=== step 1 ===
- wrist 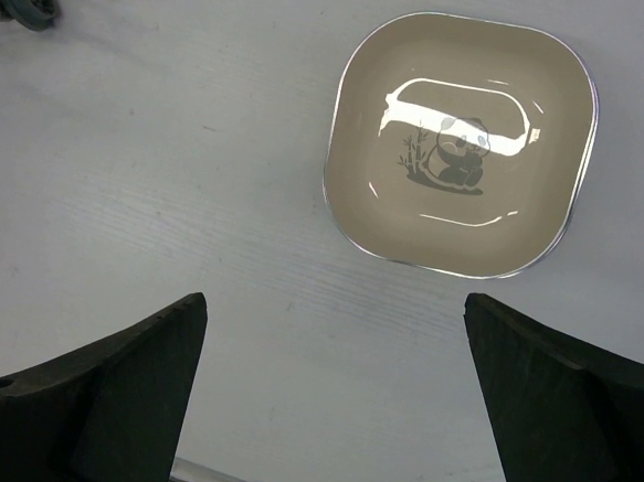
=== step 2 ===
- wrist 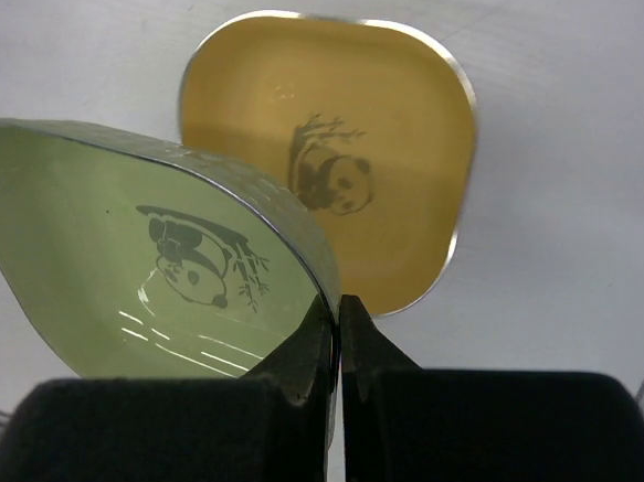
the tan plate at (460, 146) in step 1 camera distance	27.7cm
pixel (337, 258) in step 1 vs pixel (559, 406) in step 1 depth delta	23.8cm
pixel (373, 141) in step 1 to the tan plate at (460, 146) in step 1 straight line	5.6cm
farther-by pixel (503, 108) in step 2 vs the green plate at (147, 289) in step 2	4.3cm
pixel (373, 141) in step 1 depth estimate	29.0cm
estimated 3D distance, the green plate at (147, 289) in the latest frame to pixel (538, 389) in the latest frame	19.8cm
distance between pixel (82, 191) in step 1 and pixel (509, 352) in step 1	34.0cm
